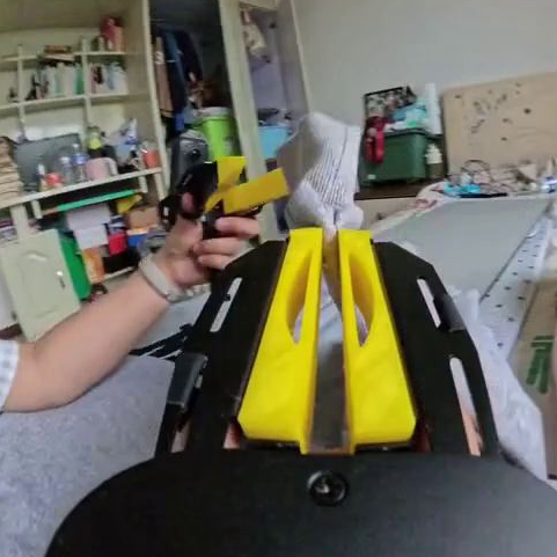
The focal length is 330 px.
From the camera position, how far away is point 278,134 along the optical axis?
10.109 feet

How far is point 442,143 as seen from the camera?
7.000ft

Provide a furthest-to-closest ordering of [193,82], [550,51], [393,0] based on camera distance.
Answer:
[193,82], [393,0], [550,51]

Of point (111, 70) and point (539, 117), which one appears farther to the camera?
point (111, 70)

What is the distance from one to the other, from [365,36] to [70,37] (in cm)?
280.4

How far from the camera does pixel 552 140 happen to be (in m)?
1.529

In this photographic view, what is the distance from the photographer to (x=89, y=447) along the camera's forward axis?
36.4 cm

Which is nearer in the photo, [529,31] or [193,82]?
[529,31]

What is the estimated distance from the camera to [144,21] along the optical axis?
2077 millimetres

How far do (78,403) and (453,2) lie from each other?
3.034 meters

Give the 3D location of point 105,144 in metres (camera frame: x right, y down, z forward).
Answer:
(-1.559, -1.112, 2.539)

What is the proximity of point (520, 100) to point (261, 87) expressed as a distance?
8.486ft

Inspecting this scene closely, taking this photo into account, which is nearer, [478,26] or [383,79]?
[478,26]

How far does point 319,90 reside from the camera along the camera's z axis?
2790 mm

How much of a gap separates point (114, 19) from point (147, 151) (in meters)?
1.508

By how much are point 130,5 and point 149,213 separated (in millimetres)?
1947

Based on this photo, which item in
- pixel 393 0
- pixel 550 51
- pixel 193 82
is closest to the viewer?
pixel 550 51

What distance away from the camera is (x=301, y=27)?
2.656m

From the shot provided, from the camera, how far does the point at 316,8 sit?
247.0 cm

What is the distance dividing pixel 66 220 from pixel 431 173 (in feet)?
9.439

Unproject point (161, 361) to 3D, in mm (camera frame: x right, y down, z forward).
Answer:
(-200, 142, 539)

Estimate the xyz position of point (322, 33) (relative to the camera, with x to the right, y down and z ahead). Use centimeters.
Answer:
(34.5, -232.7, 253.7)

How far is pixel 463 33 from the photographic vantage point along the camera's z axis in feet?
5.641
